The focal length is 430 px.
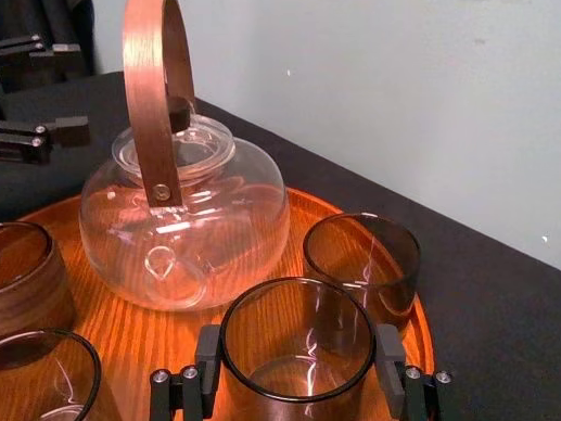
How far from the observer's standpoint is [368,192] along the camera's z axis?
405 millimetres

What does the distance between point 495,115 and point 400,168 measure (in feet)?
0.337

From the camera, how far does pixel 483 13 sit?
0.293 meters

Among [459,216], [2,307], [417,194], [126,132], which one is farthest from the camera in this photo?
[417,194]

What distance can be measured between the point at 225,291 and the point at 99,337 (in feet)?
0.273

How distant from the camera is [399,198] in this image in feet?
1.296

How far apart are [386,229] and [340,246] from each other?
0.104ft

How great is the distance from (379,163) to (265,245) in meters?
0.190

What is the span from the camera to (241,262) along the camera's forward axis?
0.264 m

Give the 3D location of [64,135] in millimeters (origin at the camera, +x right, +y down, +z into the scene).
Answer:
(-133, -47, 263)

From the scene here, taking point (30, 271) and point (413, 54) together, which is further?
point (413, 54)

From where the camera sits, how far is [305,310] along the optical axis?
0.196 m

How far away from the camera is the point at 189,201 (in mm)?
245

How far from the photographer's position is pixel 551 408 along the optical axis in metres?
0.221

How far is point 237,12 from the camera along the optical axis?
0.499 metres

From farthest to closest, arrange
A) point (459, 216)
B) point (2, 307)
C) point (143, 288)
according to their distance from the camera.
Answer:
point (459, 216) → point (143, 288) → point (2, 307)

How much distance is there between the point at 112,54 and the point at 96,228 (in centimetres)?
70.0

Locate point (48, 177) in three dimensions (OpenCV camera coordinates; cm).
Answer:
(-24.2, -3.4, 44.4)

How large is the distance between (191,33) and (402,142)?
362 mm

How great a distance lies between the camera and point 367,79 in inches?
15.39

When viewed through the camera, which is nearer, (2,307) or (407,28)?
(2,307)

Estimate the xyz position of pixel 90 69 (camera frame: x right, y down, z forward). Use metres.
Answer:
(-0.419, -0.311, 0.942)

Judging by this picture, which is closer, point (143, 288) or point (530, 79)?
point (143, 288)
